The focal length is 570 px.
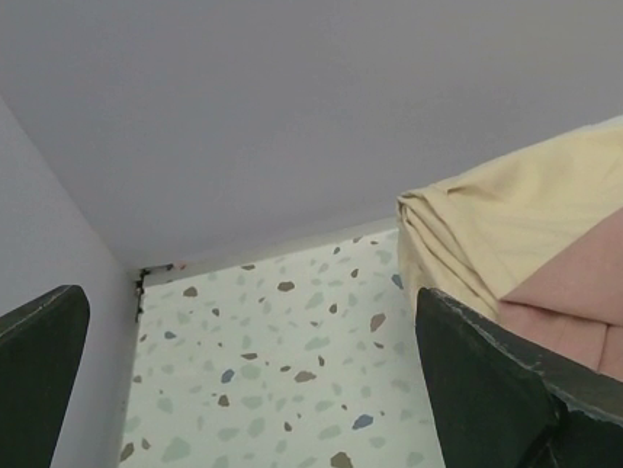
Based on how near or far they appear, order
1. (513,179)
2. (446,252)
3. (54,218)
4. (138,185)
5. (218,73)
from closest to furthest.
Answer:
1. (446,252)
2. (513,179)
3. (218,73)
4. (54,218)
5. (138,185)

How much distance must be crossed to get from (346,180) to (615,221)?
29.4 cm

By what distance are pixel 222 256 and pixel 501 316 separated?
14.91 inches

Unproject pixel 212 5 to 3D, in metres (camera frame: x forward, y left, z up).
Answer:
(0.472, 0.085, 0.197)

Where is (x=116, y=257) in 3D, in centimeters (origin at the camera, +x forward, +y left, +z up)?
(68.4, 23.9, -2.9)

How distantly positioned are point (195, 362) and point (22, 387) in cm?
49.0

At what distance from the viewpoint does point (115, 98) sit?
0.531 meters

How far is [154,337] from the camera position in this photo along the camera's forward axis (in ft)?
2.024

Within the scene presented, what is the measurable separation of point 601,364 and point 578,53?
1.058ft

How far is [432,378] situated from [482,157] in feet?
1.700

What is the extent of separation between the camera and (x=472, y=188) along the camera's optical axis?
0.463 m

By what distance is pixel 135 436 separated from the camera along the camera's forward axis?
543mm

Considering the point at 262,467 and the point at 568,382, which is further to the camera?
the point at 262,467

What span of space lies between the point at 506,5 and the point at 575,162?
14.8cm

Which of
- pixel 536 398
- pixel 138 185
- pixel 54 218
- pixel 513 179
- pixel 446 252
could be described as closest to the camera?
pixel 536 398

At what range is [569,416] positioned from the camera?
0.248ft

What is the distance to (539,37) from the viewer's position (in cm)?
51.6

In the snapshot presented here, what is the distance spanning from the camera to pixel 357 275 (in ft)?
1.995

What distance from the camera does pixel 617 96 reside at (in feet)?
1.872

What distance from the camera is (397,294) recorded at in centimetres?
58.1

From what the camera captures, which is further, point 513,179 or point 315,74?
point 315,74

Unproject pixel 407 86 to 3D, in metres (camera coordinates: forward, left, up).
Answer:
(0.545, -0.092, 0.143)

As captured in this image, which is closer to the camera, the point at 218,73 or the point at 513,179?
the point at 513,179
